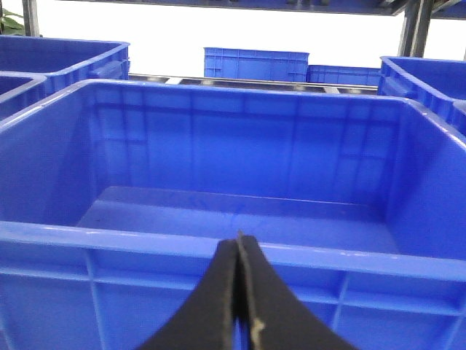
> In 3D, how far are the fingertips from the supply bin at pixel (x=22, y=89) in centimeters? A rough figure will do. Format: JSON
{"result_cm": 42}
